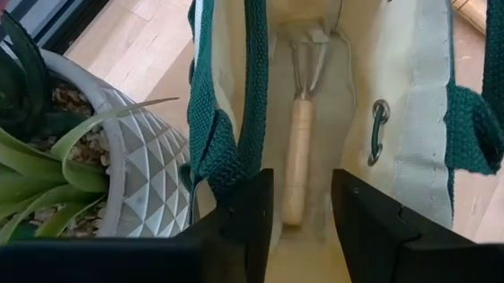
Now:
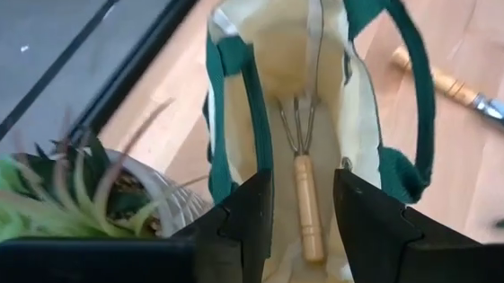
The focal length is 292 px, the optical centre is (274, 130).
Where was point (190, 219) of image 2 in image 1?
[159, 157]
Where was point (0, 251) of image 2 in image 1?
on the gripper
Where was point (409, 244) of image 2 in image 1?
on the gripper
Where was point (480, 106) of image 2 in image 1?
out of view
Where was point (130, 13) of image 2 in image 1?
out of view
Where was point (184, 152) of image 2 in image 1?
[168, 81]
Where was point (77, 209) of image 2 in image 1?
out of view
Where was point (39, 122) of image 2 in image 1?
hidden
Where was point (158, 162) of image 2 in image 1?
[136, 89]
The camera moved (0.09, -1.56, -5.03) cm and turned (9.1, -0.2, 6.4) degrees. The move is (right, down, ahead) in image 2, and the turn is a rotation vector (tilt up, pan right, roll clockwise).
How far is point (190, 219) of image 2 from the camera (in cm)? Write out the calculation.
Same point in image 1: (159, 157)
Lens distortion: small
Without the rotation = (159, 157) rotated by (-9.1, 0.2, -6.4) degrees = (163, 218)
Disparity in x = 163 − 190 = -27 px
Pixels from centre = 163 − 274 = -111 px
Depth = (focal length × move right − pixels from centre × move ahead) ÷ disparity = (292 × 0.09 − (-111) × (-5.03)) ÷ (-27) = (26.28 − 558.33) ÷ (-27) = -532.05 ÷ (-27) = 19.7 cm
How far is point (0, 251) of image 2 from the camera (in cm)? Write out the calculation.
Same point in image 1: it moves with the camera, so can't triangulate
Estimated depth ≈ 3.5 cm
